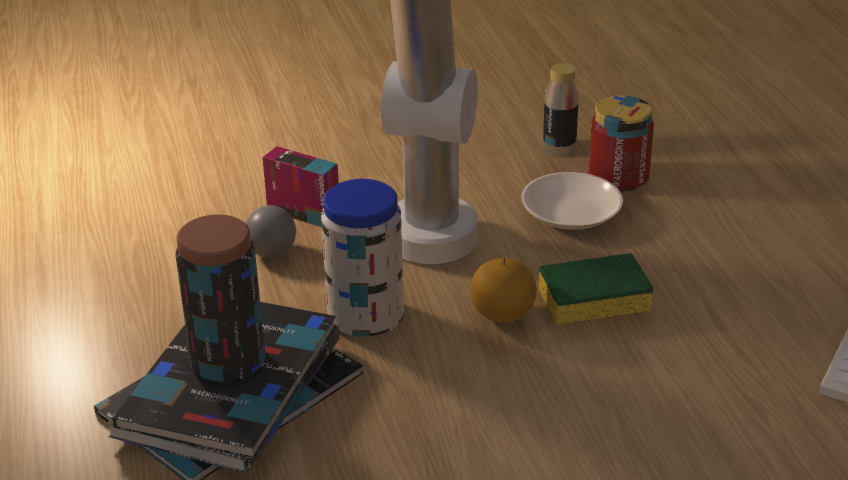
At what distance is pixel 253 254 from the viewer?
1.279 m

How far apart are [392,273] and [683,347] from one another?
31.1 centimetres

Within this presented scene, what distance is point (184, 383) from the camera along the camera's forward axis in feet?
4.366

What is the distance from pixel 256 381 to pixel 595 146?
0.556m

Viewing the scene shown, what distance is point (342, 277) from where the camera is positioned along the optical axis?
4.613 feet

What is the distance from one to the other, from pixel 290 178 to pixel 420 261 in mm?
189

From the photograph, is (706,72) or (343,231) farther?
(706,72)

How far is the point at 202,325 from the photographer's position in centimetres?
128.9

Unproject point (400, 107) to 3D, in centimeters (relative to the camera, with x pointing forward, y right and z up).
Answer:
(146.8, -2.5, 14.1)

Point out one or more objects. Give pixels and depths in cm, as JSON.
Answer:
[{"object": "box", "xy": [298, 183], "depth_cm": 160.9}, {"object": "bowl", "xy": [571, 200], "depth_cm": 166.1}]

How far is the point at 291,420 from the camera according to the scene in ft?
4.403

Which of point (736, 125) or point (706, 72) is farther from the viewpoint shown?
point (706, 72)

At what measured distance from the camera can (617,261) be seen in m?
1.504

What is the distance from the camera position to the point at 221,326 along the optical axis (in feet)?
4.220

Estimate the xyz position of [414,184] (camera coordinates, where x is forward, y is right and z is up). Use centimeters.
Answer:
(152.8, -1.1, 6.1)

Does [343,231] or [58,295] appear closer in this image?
[343,231]

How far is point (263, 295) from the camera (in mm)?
1515

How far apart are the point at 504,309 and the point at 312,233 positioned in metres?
0.293
